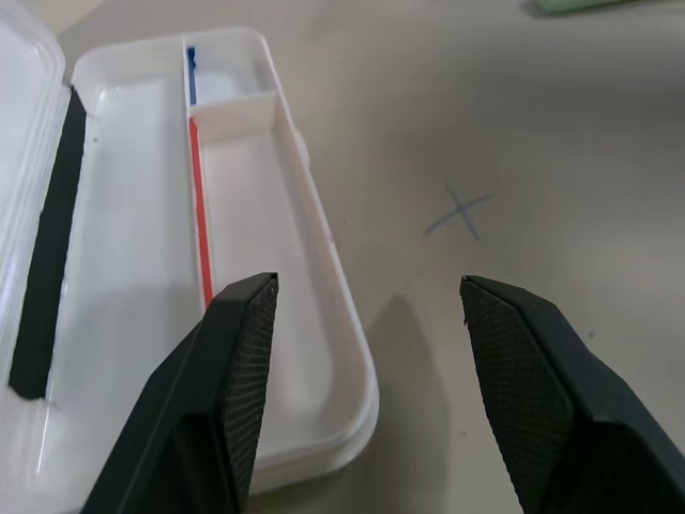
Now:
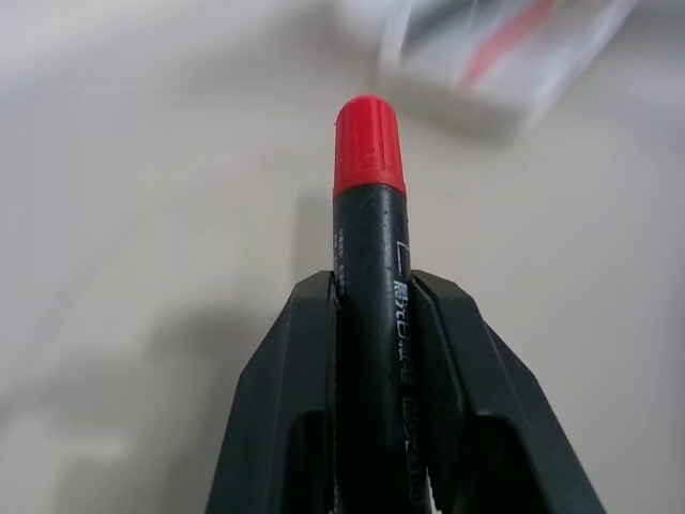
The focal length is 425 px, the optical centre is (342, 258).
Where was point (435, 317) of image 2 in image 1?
on the gripper
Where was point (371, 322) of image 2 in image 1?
moved
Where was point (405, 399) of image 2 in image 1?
moved
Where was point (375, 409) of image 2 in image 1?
moved
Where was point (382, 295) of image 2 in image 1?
moved
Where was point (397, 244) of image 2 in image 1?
moved
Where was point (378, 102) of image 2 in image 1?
moved
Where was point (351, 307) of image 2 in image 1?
on the gripper
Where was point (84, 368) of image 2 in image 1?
out of view
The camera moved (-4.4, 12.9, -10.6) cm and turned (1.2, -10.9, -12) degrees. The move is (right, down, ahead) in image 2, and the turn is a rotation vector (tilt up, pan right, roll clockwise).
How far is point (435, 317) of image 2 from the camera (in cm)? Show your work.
In image 1: it moves with the camera, so can't triangulate
Depth ≈ 7.2 cm
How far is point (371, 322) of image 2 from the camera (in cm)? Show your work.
In image 1: it moved, so can't triangulate
Depth ≈ 8.0 cm
